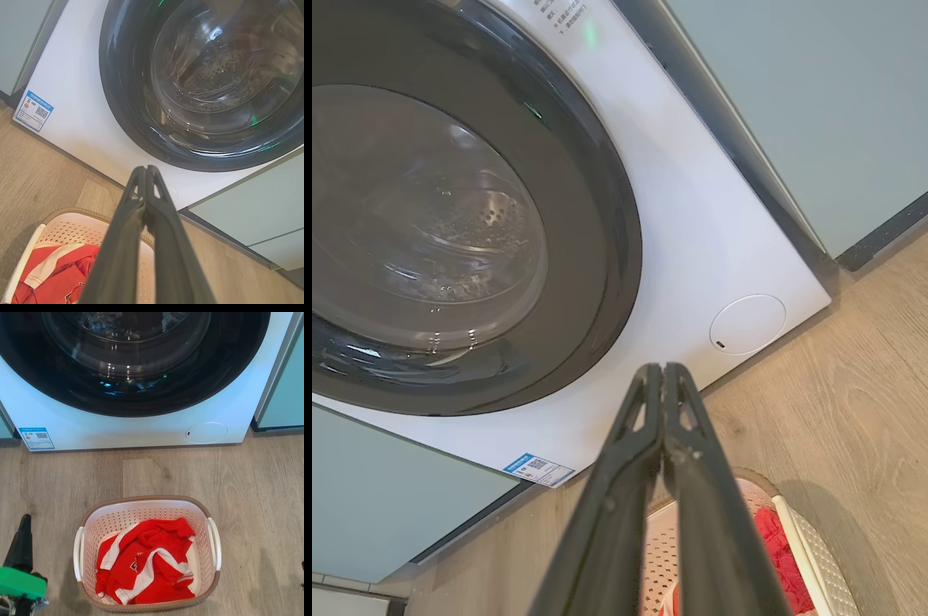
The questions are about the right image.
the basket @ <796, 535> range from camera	0.337 m
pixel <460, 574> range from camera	0.923 m
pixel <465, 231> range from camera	0.472 m
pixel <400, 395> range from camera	0.549 m
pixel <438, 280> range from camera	0.510 m
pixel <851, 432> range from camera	0.485 m
